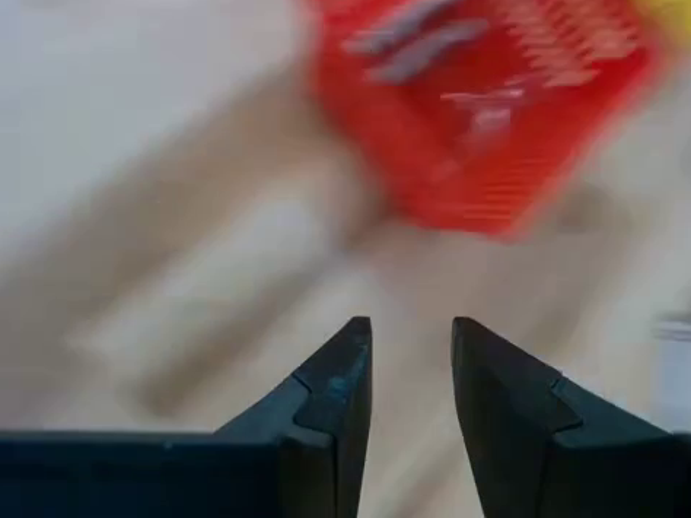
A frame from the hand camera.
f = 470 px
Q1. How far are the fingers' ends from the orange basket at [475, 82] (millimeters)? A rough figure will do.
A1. 180

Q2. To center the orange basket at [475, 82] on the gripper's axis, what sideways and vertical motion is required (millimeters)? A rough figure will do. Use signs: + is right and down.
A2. [42, -58]

